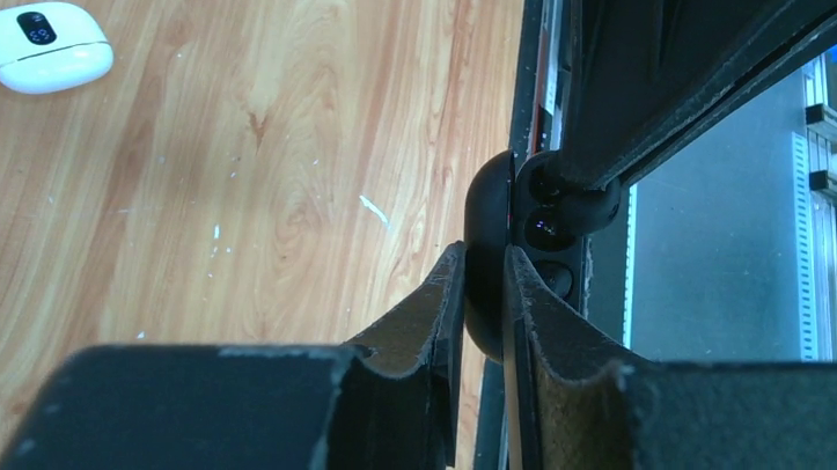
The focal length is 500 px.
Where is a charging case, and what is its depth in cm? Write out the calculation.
Position in the image: (49, 44)
Opposite edges: (51, 2), (51, 92)
Apparent size = 92 - 2 = 90 px
Actual size ≈ 4.8 cm
Depth = focal length * actual size / apparent size = 500 * 4.8 / 90 = 26.7 cm
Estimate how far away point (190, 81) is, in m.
0.319
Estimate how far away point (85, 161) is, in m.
0.283
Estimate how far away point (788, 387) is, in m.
0.034
